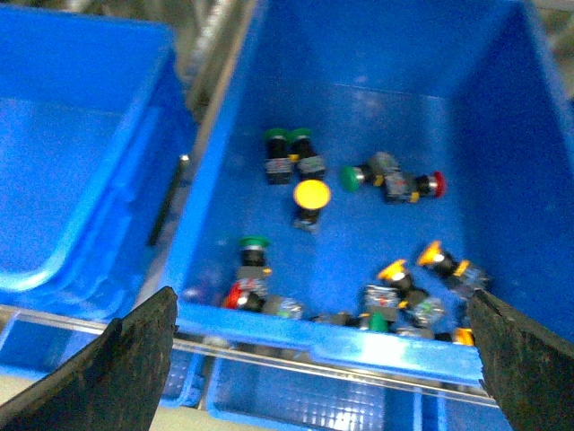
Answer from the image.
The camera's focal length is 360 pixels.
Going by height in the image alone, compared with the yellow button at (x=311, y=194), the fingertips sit lower.
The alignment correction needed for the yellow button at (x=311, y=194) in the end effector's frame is 0.8 inches right and 4.7 inches down.
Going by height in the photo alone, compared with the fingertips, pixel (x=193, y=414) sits lower.
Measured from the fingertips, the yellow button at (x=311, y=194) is 13.3 inches away.
